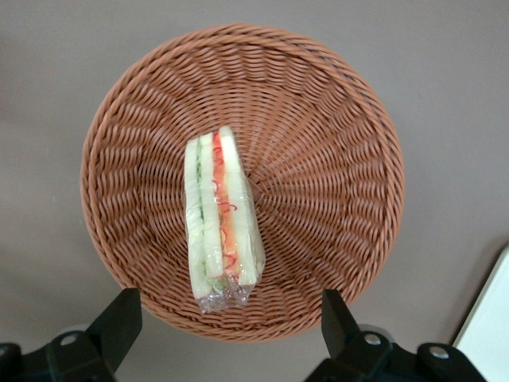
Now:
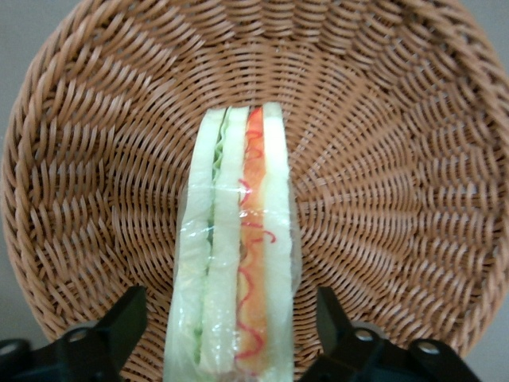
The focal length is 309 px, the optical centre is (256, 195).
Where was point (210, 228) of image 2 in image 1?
[200, 210]
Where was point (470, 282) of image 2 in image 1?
[380, 206]
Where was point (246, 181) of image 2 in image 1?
[215, 180]
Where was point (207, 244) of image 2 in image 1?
[201, 219]
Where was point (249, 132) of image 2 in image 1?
[215, 148]
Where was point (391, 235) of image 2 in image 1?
[332, 188]
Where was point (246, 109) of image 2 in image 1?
[211, 134]
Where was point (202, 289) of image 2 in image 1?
[201, 242]
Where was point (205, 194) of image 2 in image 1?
[195, 193]
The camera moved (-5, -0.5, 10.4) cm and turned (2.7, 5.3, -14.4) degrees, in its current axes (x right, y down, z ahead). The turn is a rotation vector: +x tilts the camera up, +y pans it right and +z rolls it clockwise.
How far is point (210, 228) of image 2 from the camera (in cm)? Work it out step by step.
Same point in image 1: (200, 210)
Lens distortion: small
With the camera's turn undone = (200, 210) rotated by (-2.7, -5.3, 14.4) degrees = (166, 207)
Disparity in x = 166 - 210 = -44 px
Pixels from centre = 166 - 256 = -90 px
Depth = (focal length * move right - pixels from centre * move ahead) / disparity = (309 * (-5) - (-90) * 10.4) / (-44) = (-1545 - (-936)) / (-44) = -609 / (-44) = 13.8 cm
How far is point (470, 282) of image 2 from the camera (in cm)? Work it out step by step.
Same point in image 1: (380, 206)
Lens distortion: small
With the camera's turn undone = (380, 206) rotated by (-2.7, -5.3, 14.4) degrees = (341, 246)
Disparity in x = 341 - 470 = -129 px
Pixels from centre = 341 - 256 = 85 px
Depth = (focal length * move right - pixels from centre * move ahead) / disparity = (309 * (-5) - 85 * 10.4) / (-129) = (-1545 - 884) / (-129) = -2429 / (-129) = 18.8 cm
